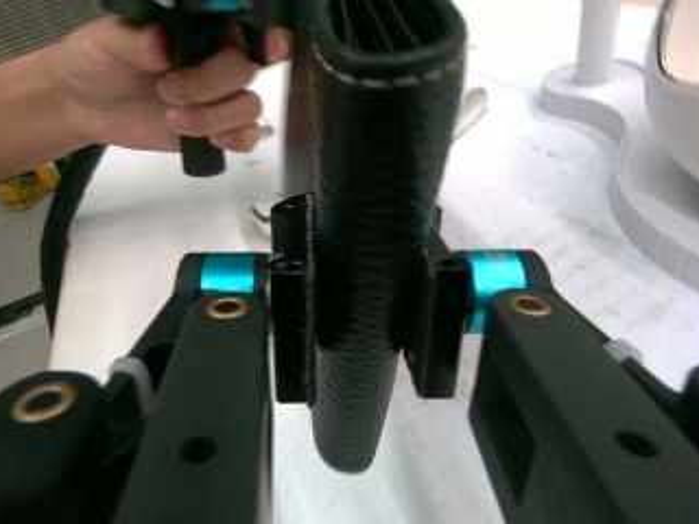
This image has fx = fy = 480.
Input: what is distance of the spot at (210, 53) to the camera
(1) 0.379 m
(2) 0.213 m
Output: 2
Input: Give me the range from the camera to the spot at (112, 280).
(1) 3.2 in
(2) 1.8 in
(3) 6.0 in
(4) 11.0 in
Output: 4
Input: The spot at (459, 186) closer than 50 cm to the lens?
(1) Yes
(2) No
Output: 1
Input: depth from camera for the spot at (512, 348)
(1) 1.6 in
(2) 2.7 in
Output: 2
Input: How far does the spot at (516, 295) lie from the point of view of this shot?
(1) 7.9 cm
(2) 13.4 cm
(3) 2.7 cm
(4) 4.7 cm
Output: 1
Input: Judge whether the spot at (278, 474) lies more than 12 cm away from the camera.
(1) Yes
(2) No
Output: 1
